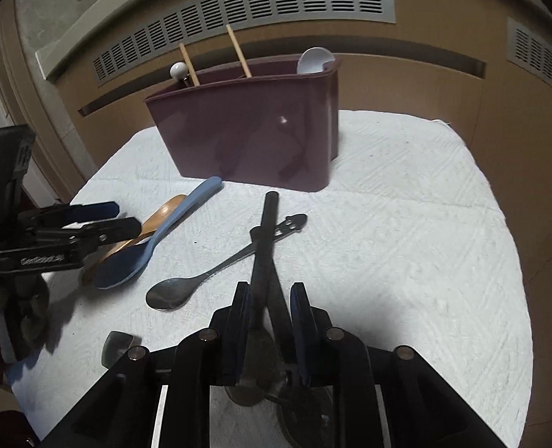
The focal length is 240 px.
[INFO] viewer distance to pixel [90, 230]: 0.130 metres
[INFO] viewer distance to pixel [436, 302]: 0.121 metres
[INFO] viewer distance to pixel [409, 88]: 0.261 metres
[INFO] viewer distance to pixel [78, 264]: 0.110 metres
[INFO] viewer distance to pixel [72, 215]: 0.174 metres
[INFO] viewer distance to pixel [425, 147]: 0.233 metres
